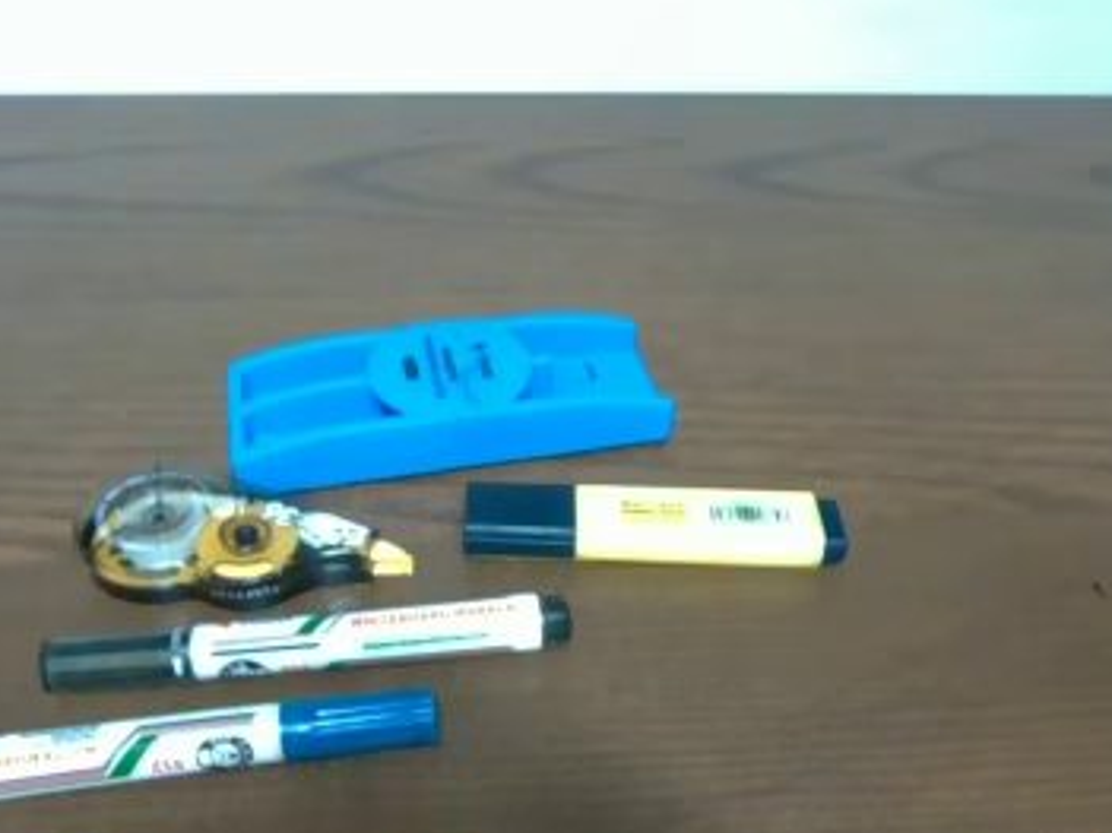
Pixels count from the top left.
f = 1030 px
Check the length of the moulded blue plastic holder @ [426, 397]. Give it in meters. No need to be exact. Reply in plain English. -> About 0.14 m, I think.
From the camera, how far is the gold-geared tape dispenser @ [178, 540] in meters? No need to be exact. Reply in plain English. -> I'd estimate 0.30 m.
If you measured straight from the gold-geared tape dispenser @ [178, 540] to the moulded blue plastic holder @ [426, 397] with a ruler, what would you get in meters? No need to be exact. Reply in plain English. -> Roughly 0.09 m.
